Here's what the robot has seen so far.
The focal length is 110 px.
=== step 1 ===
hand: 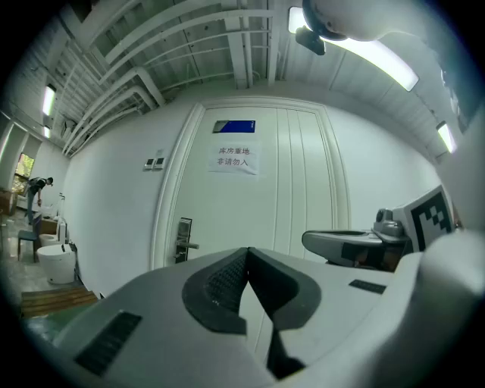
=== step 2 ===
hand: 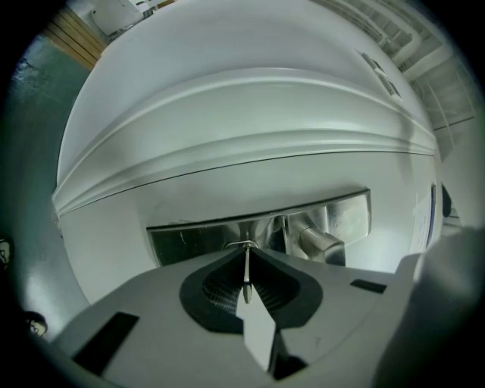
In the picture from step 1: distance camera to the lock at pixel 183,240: 53.0 centimetres
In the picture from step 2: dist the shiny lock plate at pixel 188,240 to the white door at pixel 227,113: 15.0 centimetres
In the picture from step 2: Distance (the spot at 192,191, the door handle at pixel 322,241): 14.0 centimetres
